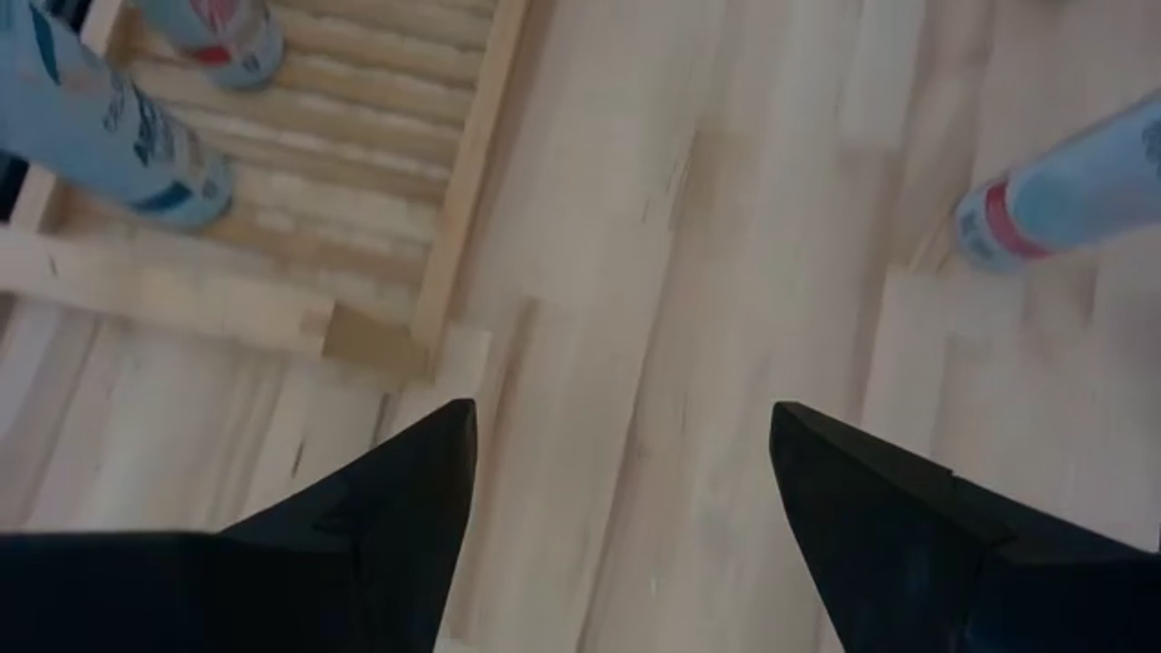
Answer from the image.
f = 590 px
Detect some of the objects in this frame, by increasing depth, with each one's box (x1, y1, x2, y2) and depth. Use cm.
light blue can: [0, 0, 232, 230]; 23.6 cm
light blue can: [956, 96, 1161, 272]; 28.0 cm
light blue can: [134, 0, 285, 89]; 32.9 cm
wooden slatted rack: [0, 0, 530, 377]; 36.4 cm

